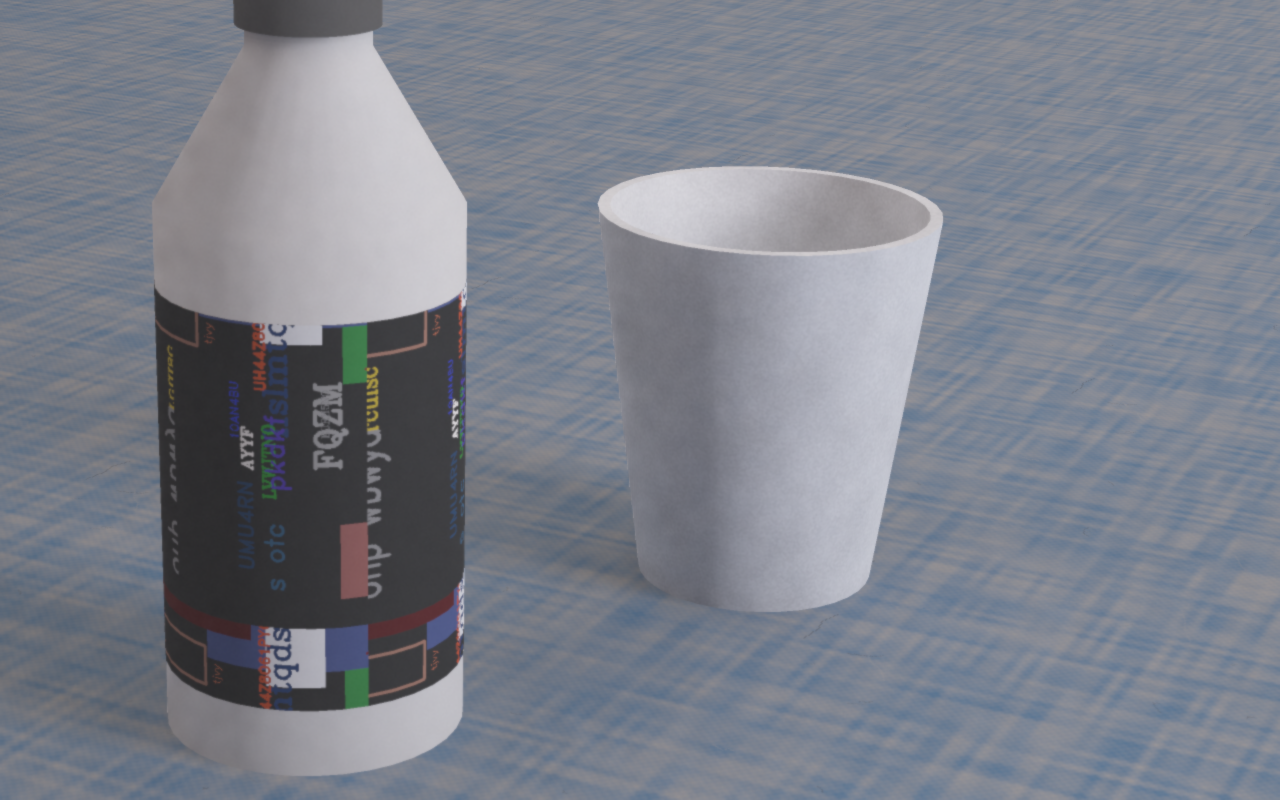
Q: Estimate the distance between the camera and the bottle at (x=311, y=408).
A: about 53.6 cm
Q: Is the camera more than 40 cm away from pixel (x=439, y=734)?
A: yes
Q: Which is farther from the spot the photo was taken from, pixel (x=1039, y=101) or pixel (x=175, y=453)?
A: pixel (x=1039, y=101)
